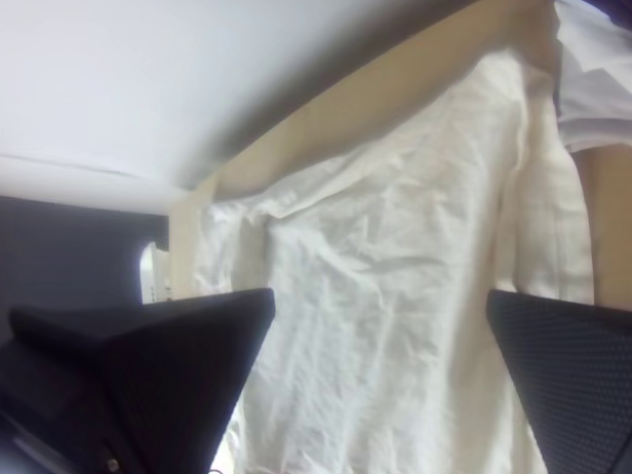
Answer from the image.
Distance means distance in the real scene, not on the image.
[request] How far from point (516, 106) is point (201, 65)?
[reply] 23.8 inches
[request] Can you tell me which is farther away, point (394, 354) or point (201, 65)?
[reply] point (201, 65)
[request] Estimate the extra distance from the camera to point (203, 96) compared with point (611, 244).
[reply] 21.9 inches
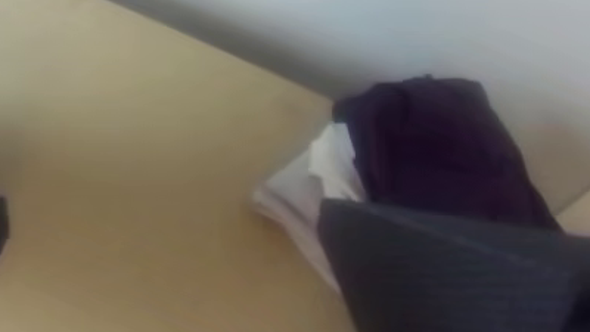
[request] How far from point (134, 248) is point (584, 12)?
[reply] 25.1 inches
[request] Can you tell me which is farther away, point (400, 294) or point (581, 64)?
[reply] point (581, 64)
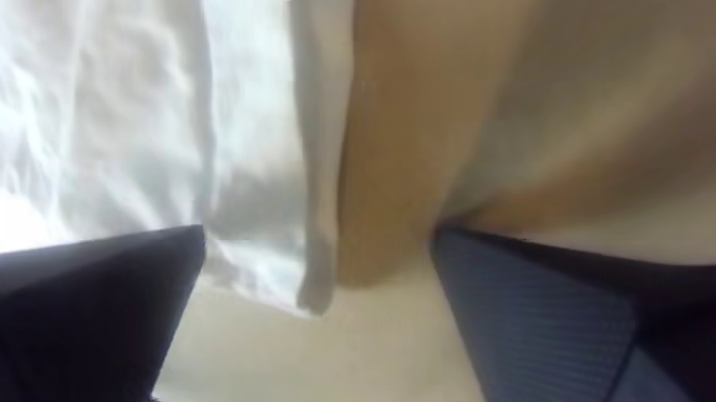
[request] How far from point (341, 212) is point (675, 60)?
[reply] 3.8 inches
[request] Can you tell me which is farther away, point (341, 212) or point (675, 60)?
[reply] point (341, 212)
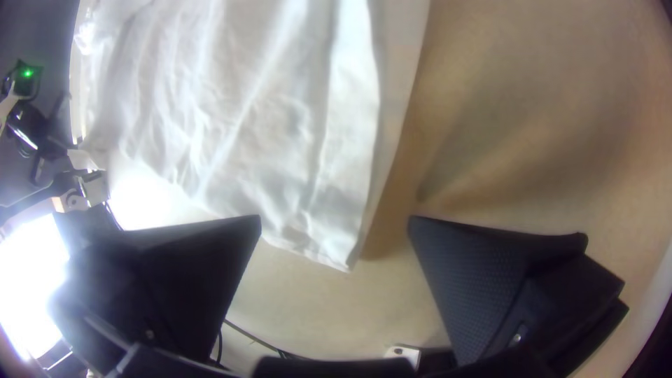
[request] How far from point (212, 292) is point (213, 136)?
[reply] 4.4 inches
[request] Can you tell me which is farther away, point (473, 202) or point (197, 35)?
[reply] point (197, 35)
